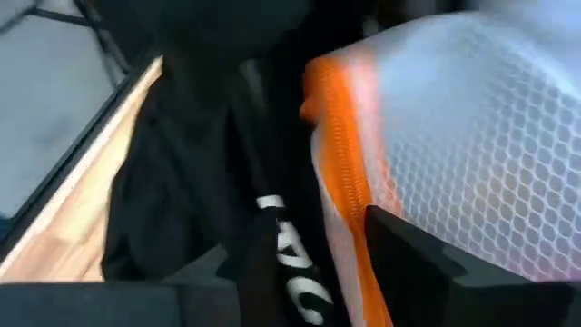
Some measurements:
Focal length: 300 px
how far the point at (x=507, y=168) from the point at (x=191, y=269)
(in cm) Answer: 11cm.
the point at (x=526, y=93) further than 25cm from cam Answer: No.
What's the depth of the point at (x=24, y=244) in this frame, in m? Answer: 0.24m.
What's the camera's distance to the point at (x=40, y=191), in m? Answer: 0.26m.
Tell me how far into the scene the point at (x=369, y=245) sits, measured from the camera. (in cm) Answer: 10cm.
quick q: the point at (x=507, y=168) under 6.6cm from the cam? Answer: No.
